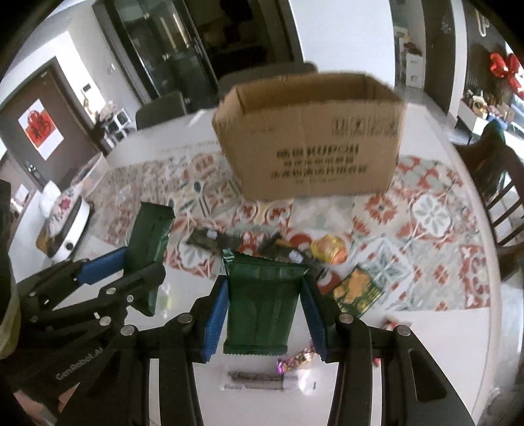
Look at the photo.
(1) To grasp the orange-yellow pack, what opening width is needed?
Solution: 4.9 cm.
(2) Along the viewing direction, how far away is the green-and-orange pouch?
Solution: 20.1 cm.
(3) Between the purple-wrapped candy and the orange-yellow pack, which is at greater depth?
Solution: The orange-yellow pack.
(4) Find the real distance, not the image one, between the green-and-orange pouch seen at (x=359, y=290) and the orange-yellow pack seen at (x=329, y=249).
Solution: 6.1 cm.
